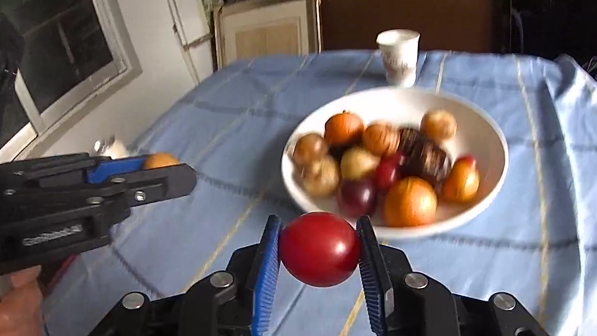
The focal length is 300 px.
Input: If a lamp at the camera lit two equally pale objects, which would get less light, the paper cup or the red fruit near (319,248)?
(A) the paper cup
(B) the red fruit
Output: A
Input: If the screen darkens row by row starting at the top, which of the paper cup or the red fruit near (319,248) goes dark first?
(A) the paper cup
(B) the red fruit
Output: A
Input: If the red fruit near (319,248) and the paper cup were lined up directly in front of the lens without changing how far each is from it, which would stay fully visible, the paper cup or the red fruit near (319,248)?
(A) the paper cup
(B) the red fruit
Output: B
